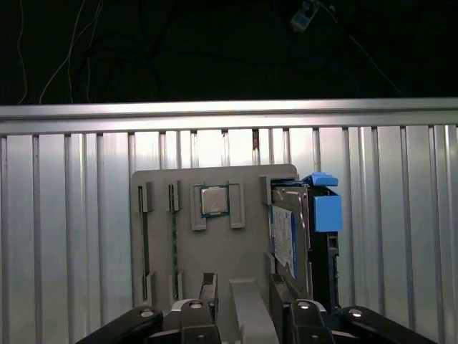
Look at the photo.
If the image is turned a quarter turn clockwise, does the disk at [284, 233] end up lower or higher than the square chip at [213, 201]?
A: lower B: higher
A: lower
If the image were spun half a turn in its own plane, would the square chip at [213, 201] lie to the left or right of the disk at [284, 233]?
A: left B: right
B: right
